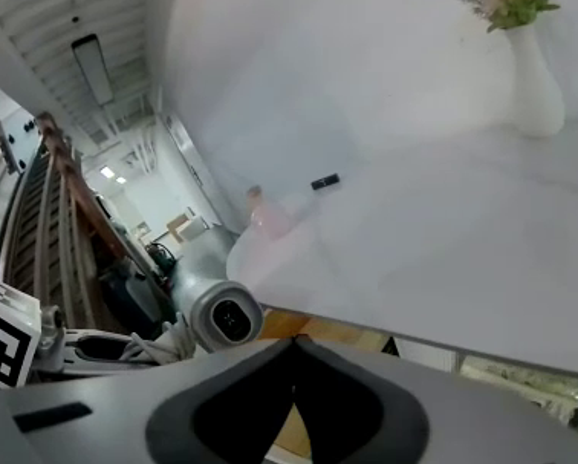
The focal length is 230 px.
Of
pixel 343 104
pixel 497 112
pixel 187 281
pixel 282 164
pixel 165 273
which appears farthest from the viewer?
pixel 165 273

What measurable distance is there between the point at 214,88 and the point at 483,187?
1.539 m

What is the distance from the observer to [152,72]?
213.8 cm

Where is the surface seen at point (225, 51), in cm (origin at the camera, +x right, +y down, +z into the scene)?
(-33.5, -93.1, 98.6)

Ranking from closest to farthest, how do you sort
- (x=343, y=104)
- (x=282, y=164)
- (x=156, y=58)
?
(x=343, y=104) < (x=282, y=164) < (x=156, y=58)

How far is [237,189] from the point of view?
2054mm

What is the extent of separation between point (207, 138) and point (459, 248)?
83.57 inches

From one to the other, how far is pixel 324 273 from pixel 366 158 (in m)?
0.629

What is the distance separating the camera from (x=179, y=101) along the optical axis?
6.404ft

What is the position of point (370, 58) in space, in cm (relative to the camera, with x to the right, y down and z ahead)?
(22.9, -48.9, 53.5)

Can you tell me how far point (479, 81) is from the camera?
36.9 centimetres

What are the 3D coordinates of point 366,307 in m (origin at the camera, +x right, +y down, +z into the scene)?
(0.074, 0.072, 0.210)

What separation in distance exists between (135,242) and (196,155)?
1.319 meters

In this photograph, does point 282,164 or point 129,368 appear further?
point 282,164

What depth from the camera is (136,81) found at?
7.474 ft

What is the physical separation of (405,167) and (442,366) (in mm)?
436

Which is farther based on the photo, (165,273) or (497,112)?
(165,273)

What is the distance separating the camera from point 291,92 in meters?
0.855

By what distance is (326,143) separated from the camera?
88.4cm

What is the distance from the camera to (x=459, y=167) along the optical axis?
33.6cm

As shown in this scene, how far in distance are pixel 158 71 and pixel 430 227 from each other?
284.1 centimetres

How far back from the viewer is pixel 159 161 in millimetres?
4058

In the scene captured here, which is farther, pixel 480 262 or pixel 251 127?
pixel 251 127
